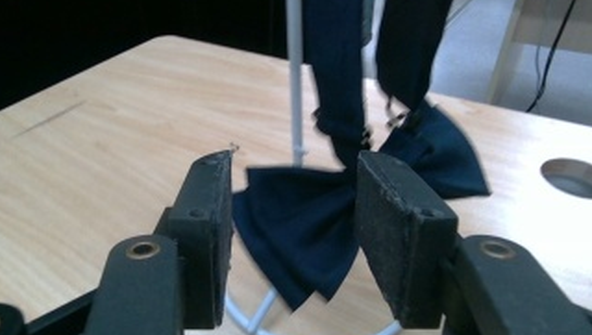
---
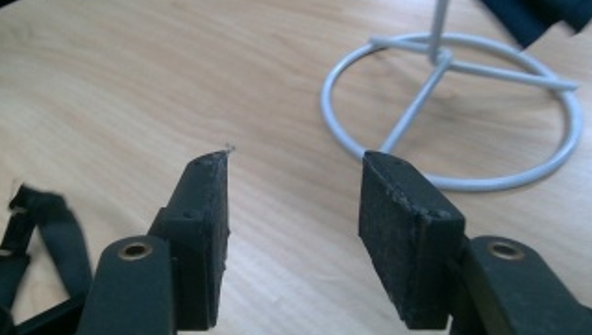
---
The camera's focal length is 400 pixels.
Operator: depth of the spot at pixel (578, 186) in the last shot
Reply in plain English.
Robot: It's about 19.4 cm away.
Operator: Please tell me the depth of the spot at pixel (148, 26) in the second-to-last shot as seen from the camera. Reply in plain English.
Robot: 129.8 cm or so.
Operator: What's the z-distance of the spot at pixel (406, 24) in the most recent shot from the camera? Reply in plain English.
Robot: Estimated at 30.0 cm.
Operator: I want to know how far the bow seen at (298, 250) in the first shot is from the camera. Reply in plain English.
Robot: It's 13.8 cm away.
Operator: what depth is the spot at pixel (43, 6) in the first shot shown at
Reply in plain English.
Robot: The camera is 93.7 cm from the spot at pixel (43, 6) in the first shot shown.
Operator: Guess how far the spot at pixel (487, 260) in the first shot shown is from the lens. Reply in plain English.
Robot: I'd say 6.9 cm.
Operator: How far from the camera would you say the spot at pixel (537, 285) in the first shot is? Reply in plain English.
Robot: Estimated at 6.3 cm.
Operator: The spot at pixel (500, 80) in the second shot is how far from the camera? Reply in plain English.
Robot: The camera is 24.8 cm from the spot at pixel (500, 80) in the second shot.
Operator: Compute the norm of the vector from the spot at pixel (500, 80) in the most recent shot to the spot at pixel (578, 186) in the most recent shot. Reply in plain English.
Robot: roughly 8.1 cm
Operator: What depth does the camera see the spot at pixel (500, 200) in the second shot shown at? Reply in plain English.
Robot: I'd estimate 19.0 cm.
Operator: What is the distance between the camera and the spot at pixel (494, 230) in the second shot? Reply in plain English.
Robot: Roughly 18.0 cm.
